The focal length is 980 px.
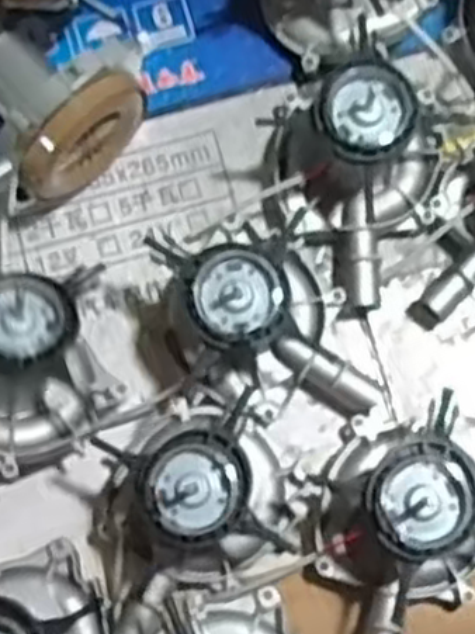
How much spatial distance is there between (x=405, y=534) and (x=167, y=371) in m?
0.202

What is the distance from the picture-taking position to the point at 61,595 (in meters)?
0.613

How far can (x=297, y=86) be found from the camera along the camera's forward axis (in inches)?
27.24

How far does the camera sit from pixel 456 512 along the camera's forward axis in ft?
1.775

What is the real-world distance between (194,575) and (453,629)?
6.57 inches

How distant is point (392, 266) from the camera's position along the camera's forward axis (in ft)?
2.199

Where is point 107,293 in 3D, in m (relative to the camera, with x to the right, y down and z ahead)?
(-0.088, -0.016, 0.673)

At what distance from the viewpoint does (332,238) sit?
65.9 centimetres

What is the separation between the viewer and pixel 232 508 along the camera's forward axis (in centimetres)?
54.8

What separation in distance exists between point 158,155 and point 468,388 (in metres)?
0.268

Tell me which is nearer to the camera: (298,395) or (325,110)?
(325,110)

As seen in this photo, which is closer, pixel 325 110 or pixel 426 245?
pixel 325 110

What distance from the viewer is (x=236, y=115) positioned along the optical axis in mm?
694

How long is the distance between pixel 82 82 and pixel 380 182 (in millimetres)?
206

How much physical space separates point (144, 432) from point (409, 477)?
0.627 ft

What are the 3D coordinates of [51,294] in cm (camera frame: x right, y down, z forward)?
(-10.7, -1.3, 57.1)

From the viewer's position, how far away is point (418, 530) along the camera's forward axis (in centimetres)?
53.8

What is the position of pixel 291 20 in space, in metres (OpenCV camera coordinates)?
(0.038, -0.206, 0.683)

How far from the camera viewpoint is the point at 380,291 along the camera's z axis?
66.6 centimetres

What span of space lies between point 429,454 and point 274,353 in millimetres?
135
